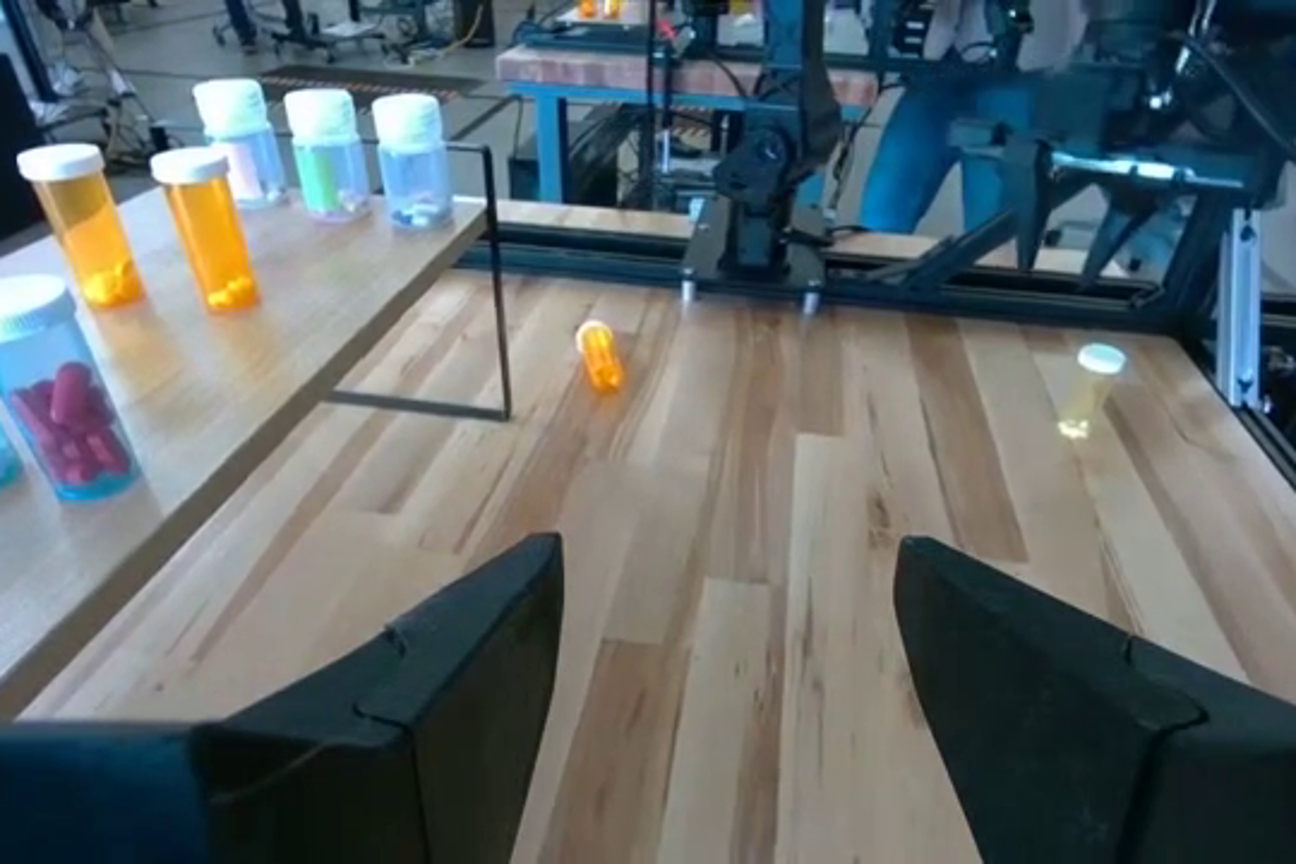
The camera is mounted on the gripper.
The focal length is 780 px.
Is the orange bottle at (598, 344) or is the small bottle at (63, 166) the farther one from the camera?
the orange bottle
Depth of the yellow medicine bottle at (193, 166) from the viewer?
30.1 cm
Give an estimate of the overall length of the yellow medicine bottle at (193, 166).
6.5 cm
What's the 3D distance the orange bottle at (598, 344) to the yellow medicine bottle at (193, 166)?
30.9 cm
